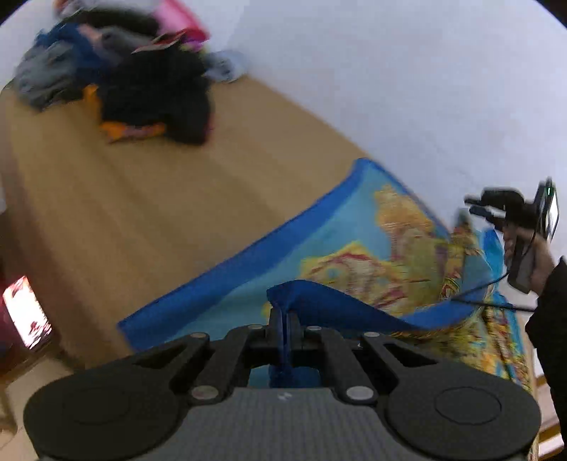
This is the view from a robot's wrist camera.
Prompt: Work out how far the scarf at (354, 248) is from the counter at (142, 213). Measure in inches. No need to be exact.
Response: Approximately 12 in.

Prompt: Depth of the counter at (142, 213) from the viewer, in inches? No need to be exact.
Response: Roughly 11 in.

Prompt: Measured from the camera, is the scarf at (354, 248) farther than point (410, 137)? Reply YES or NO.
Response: NO

